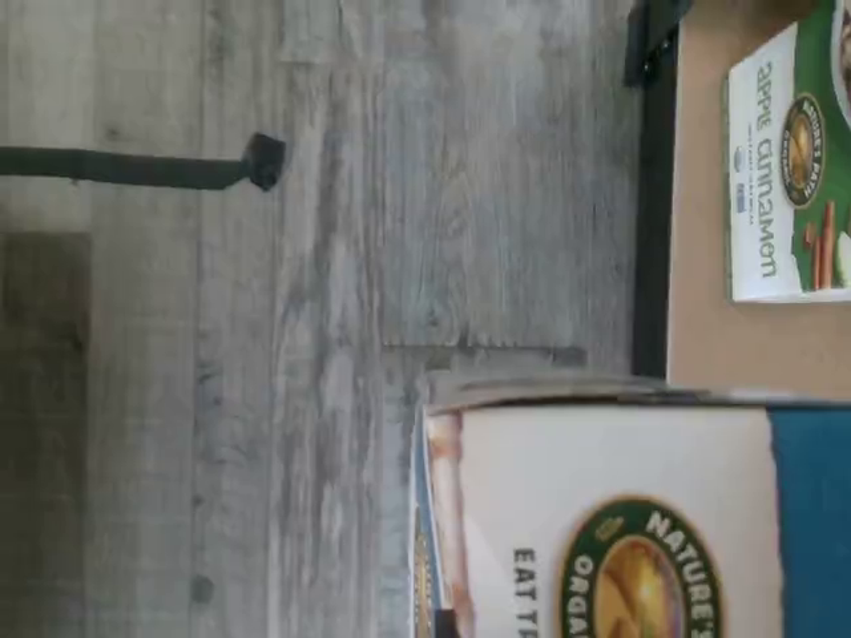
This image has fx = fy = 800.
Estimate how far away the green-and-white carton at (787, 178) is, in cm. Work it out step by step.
Actual size ≈ 12.5 cm
Edge pixels: (787, 28), (787, 301)
Size in the image = 301 - 28 = 273 px
Depth = focal length × actual size / size in the image = 800 × 12.5 / 273 = 36.6 cm
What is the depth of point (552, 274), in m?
0.52
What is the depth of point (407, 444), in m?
0.51
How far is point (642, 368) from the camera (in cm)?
49.1
